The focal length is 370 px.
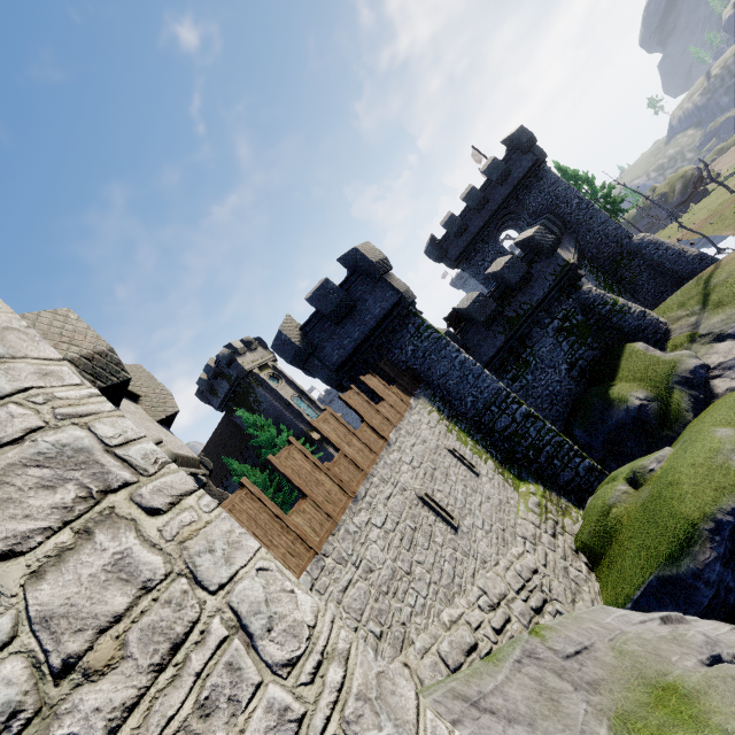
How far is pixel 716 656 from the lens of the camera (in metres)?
5.89

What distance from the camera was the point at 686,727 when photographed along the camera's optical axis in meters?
4.23

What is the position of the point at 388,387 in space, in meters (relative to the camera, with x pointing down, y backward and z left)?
(0.80, -14.64, -0.85)

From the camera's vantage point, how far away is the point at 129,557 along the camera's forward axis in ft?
6.72

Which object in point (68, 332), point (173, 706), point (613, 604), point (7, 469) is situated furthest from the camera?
point (613, 604)

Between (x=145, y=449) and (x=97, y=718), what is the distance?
1509 millimetres

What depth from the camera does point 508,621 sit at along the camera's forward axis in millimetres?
8812

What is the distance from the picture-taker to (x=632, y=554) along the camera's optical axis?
37.4 ft

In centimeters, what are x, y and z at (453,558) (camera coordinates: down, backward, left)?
(508, -977, -227)

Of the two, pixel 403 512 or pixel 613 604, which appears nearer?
pixel 403 512

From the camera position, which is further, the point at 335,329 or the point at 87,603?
the point at 335,329

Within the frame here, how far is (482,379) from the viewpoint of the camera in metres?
17.3

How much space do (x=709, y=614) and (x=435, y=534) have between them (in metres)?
7.35

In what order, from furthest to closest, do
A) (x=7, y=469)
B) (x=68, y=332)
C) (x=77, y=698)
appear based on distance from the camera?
(x=68, y=332)
(x=7, y=469)
(x=77, y=698)

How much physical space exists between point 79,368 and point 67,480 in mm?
5170

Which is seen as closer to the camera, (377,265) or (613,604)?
(613,604)

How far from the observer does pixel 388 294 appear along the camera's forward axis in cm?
1728

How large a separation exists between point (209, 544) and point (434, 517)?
364 inches

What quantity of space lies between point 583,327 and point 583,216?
11.9 metres

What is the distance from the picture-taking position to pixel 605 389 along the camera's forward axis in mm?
19453

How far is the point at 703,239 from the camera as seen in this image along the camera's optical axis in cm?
2600

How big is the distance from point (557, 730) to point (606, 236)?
3307cm

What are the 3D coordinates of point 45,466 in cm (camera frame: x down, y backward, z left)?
(57, -212, 186)
